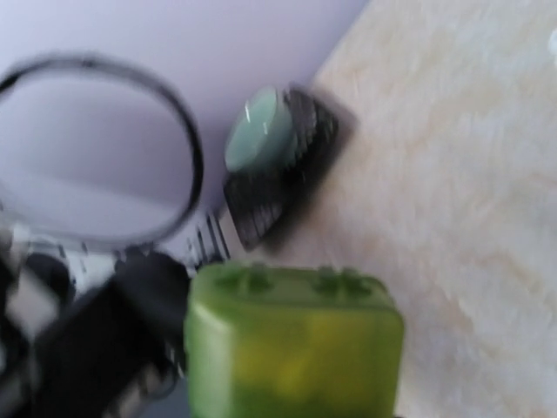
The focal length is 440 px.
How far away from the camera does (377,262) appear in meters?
0.39

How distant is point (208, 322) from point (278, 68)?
654 mm

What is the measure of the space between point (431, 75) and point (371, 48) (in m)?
0.15

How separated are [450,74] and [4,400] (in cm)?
43.6

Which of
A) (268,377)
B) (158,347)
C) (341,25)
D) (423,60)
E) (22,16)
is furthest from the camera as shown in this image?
(341,25)

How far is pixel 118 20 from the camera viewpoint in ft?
1.90

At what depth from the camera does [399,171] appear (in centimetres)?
41.4

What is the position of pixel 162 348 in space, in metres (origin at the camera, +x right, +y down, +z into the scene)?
(-0.055, 0.068, 0.209)

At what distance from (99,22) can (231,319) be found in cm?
62.4

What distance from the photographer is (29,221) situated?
2.230 feet

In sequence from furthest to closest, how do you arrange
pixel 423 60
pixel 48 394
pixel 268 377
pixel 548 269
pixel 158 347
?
pixel 423 60, pixel 548 269, pixel 158 347, pixel 48 394, pixel 268 377

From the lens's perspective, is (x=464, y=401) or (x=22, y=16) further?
(x=22, y=16)

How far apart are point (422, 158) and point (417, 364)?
0.19m

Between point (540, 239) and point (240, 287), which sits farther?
point (540, 239)

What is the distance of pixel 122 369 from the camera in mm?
195

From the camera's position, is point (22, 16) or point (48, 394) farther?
point (22, 16)

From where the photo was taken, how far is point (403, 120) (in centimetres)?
44.2

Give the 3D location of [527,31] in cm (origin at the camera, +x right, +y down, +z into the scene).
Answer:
(22.5, -15.7, 34.6)

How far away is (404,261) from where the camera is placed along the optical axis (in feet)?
1.19

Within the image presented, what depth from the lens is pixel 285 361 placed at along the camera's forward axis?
0.222 feet

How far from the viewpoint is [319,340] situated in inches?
2.71

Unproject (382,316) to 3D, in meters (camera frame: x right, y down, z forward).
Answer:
(0.018, 0.018, 0.071)

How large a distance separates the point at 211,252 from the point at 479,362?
1.552 ft
